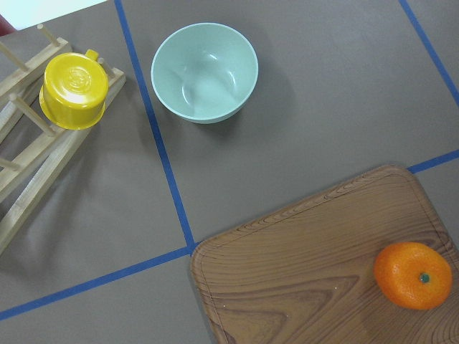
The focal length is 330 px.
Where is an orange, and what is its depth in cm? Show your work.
Position in the image: (413, 275)
Edge pixels: (413, 242), (413, 308)
Size in pixels = 308 - 242 = 66 px
Physical size ~ 6.7 cm
Depth = focal length * physical size / size in pixels = 330 * 6.7 / 66 = 33.5 cm
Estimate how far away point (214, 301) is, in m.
0.39
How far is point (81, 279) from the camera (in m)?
0.42
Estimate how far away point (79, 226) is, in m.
0.44
